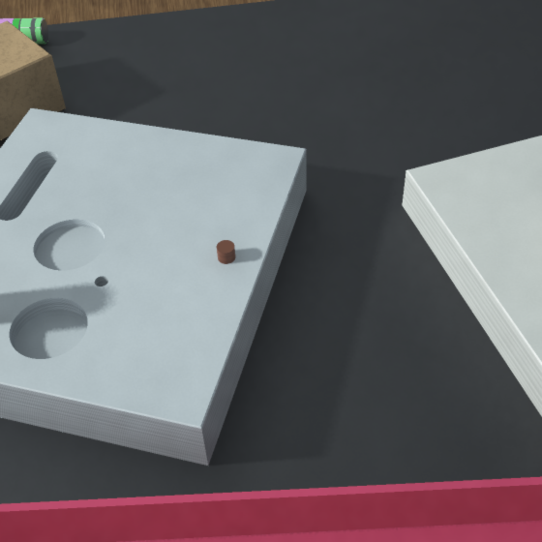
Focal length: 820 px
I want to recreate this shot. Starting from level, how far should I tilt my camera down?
48°

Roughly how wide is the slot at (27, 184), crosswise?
1 cm

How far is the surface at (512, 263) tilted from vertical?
90°

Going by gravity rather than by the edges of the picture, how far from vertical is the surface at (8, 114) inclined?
0°

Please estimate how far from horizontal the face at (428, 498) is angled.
90°

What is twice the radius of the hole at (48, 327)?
3 cm

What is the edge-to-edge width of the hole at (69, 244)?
3 cm

